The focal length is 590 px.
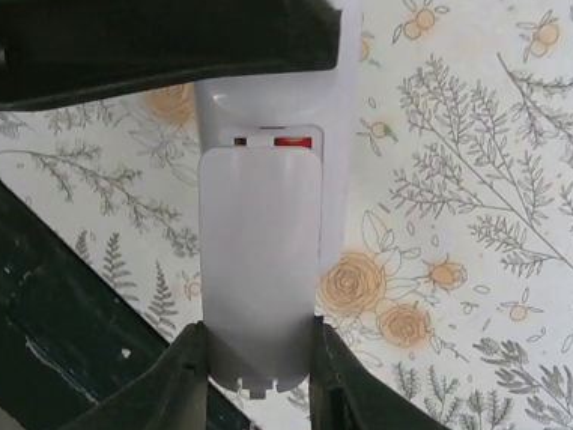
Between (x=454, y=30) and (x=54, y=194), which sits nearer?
(x=454, y=30)

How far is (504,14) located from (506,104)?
44 millimetres

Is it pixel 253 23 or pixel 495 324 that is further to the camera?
pixel 495 324

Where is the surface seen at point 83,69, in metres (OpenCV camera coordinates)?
(-0.045, -0.032, 0.131)

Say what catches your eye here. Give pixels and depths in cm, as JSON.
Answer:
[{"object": "white battery cover", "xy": [262, 245], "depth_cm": 13.5}]

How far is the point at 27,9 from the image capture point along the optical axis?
0.402 ft

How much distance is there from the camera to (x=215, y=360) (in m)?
0.149

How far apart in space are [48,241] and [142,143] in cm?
8.6

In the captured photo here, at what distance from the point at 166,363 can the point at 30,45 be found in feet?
0.244

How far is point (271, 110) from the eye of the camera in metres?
0.155

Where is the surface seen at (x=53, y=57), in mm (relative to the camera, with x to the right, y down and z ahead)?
(-51, -34, 130)

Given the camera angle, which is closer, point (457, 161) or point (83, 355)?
point (457, 161)

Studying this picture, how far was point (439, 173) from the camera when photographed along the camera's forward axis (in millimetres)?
322

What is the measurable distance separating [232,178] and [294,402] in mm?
264

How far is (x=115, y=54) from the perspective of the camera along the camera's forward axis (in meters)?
0.131

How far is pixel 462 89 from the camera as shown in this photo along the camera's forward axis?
31.2 centimetres

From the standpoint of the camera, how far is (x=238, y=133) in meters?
0.160

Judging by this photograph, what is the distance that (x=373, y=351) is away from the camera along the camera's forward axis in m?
0.350
